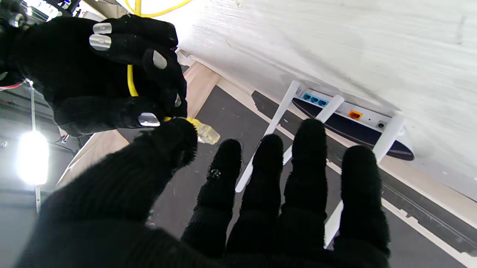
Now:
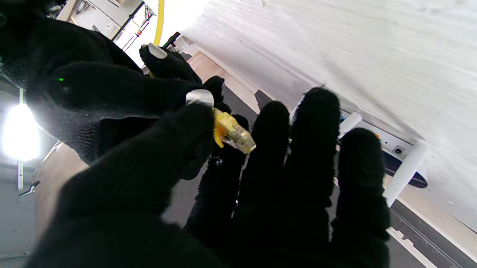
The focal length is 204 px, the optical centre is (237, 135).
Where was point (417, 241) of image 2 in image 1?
[422, 218]
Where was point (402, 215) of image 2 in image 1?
[404, 194]
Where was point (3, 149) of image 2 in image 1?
[19, 175]
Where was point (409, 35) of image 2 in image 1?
[356, 13]
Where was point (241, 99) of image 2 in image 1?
[239, 101]
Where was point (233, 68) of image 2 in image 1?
[228, 73]
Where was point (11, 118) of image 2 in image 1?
[25, 145]
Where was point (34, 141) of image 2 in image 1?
[48, 166]
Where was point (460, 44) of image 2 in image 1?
[395, 14]
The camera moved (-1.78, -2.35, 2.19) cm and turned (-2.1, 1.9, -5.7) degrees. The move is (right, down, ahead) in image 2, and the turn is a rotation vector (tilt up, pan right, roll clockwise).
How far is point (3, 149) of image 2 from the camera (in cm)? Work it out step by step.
Same point in image 1: (19, 175)
Lens distortion: too large to triangulate
Depth by eye ≈ 213.6 cm
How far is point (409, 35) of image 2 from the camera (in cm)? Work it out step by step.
Same point in image 1: (356, 13)
Lens distortion: small
Corrected for the turn = (356, 13) rotated by (2.1, -1.9, 5.7) degrees = (361, 17)
Disparity in x = 361 - 409 = -48 px
Pixels from centre = 361 - 237 = 124 px
Depth = (focal length · move right - pixels from centre · move ahead) / disparity = (204 · (-1.78) - 124 · 2.19) / (-48) = (-363.12 - 271.56) / (-48) = -634.68 / (-48) = 13.2 cm
